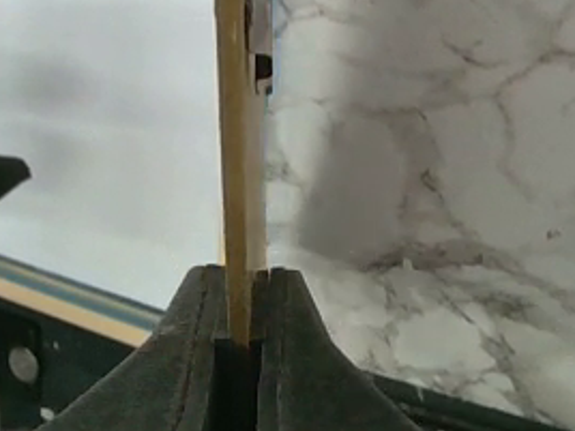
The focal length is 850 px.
foreground pick, the point at 67,277 vs the point at 413,196:
the point at 413,196
estimated depth of the point at 488,342:
46.3 cm
3D distance between the point at 488,342 and the point at 290,258:
12.5 cm
